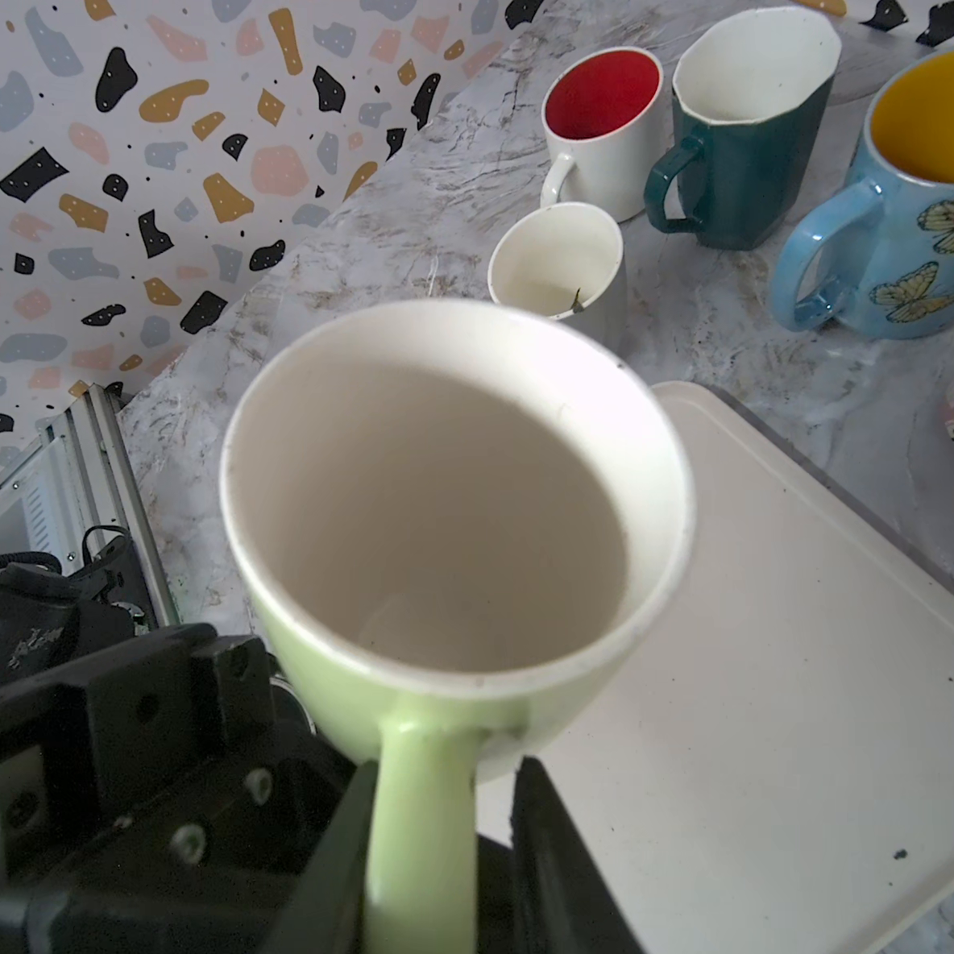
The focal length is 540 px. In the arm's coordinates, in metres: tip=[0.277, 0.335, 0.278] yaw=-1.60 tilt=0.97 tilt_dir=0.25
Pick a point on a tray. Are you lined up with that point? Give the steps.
Tray: pixel (824, 747)
Going straight down, the gripper lands at: (610, 765)
Offset right in the picture ≈ 0.109 m
Offset up in the picture ≈ 0.007 m
Picture right, in the arm's axes = (cos(yaw), sin(yaw)) = (cos(-1.60), sin(-1.60)) = (-0.029, -1.000)
Picture up, in the arm's axes = (-sin(yaw), cos(yaw)) = (1.000, -0.029)
Move = offset right × picture right + offset up × picture up = 0.109 × (-0.029, -1.000) + 0.007 × (1.000, -0.029) = (0.004, -0.109) m
Target = tip + move = (0.277, 0.335) + (0.004, -0.109) = (0.281, 0.226) m
Length of the move = √(0.004² + (-0.109)²) = 0.109 m
Lined up (within 0.02 m)? 0.109 ≥ 0.02, so no
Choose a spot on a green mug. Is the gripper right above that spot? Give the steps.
Green mug: pixel (754, 75)
Going straight down, the gripper lands at: (610, 765)
Offset right in the picture ≈ 0.146 m
Offset up in the picture ≈ 0.356 m
Picture right, in the arm's axes = (cos(yaw), sin(yaw)) = (cos(-1.60), sin(-1.60)) = (-0.029, -1.000)
Picture up, in the arm's axes = (-sin(yaw), cos(yaw)) = (1.000, -0.029)
Move = offset right × picture right + offset up × picture up = 0.146 × (-0.029, -1.000) + 0.356 × (1.000, -0.029) = (0.352, -0.156) m
Target = tip + move = (0.277, 0.335) + (0.352, -0.156) = (0.629, 0.179) m
Length of the move = √(0.352² + (-0.156)²) = 0.385 m
Lined up (within 0.02 m)? 0.385 ≥ 0.02, so no
